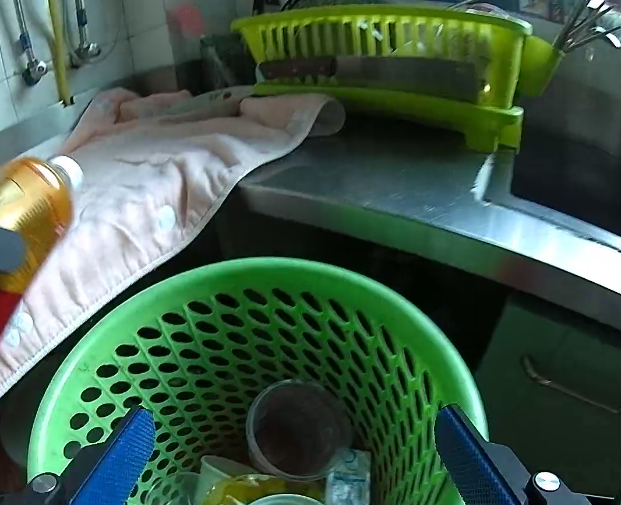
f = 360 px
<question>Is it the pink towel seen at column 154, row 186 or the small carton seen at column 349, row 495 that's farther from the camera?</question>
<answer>The pink towel</answer>
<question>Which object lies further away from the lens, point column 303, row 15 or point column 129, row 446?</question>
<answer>Point column 303, row 15</answer>
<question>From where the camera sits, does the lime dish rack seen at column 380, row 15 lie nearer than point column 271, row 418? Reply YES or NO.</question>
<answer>NO</answer>
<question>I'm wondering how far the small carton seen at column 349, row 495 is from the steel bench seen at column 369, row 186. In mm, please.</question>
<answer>276 mm</answer>
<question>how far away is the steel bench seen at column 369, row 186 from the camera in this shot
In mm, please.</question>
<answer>322 mm</answer>
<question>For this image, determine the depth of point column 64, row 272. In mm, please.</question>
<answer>251 mm</answer>
